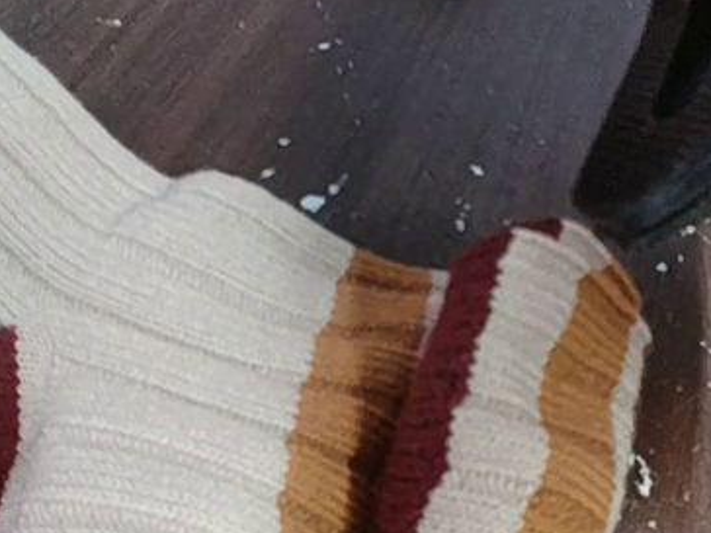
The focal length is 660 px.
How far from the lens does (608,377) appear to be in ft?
0.309

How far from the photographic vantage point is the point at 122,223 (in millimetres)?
108

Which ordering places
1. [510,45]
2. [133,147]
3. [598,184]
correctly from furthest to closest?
[510,45] → [133,147] → [598,184]

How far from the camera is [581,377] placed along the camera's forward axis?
0.092 meters

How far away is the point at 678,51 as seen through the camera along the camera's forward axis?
0.258ft

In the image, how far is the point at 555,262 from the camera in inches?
3.72

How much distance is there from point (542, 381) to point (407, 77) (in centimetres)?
10.0

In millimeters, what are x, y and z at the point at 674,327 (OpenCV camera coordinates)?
(81, 15, 153)

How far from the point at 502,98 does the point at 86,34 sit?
10.9 centimetres

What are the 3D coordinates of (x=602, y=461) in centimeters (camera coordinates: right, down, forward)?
(3.5, 2.8, 8.7)

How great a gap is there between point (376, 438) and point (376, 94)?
0.089 meters

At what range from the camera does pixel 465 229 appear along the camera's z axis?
14.5 cm

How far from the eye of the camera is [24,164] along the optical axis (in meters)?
0.105

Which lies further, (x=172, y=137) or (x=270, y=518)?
(x=172, y=137)

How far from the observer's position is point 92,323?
0.099 m

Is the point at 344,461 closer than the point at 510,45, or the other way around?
the point at 344,461

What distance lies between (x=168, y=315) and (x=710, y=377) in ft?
0.428

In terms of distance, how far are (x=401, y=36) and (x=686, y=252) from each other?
10.1cm

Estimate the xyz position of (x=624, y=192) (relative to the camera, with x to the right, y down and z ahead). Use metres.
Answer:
(0.031, -0.009, 0.073)

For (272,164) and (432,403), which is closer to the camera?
(432,403)

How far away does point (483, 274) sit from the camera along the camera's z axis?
3.75 inches

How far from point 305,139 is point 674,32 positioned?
8.3cm

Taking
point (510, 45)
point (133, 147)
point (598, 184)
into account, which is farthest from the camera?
point (510, 45)
